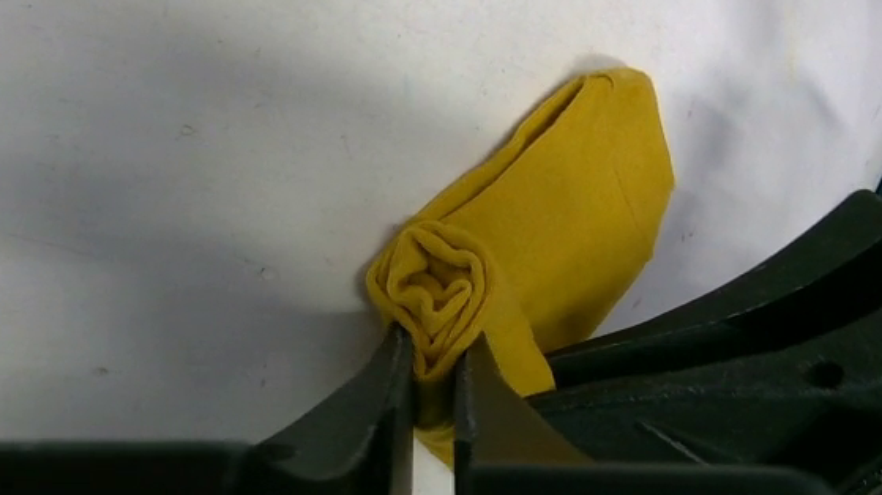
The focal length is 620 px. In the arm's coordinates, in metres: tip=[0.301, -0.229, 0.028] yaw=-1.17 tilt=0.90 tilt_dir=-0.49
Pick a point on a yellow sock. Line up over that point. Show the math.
Yellow sock: at (526, 249)
Where the gripper would land: (392, 313)
Gap right in the image ≈ 0.041 m
Gap up in the image ≈ 0.011 m
Image right, in the arm's axes = (cos(yaw), sin(yaw)) = (cos(-1.17), sin(-1.17)) = (0.390, -0.921)
Image up, in the arm's axes = (-sin(yaw), cos(yaw)) = (0.921, 0.390)
Move = gap right * image right + gap up * image up = 0.041 * (0.390, -0.921) + 0.011 * (0.921, 0.390) = (0.026, -0.033) m
New position = tip + move = (0.301, -0.229) + (0.026, -0.033) = (0.327, -0.262) m
Distance to move = sqrt(0.026^2 + (-0.033)^2) = 0.042 m
Lined up to begin with (within 0.02 m)? 0.042 >= 0.02, so no
